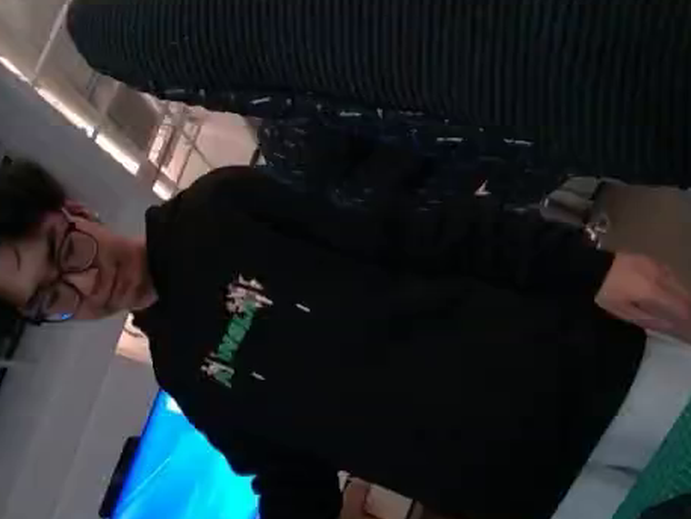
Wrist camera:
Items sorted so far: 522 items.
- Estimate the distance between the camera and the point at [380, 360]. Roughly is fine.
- approximately 68 cm
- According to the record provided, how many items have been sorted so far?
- A total of 522 items have been sorted so far.
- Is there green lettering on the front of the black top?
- Yes, there is.
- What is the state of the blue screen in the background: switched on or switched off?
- Switched on
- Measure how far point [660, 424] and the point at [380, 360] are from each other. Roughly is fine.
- approximately 33 cm
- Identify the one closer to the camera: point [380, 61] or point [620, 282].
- point [380, 61]
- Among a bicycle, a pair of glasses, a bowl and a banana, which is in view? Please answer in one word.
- Glasses
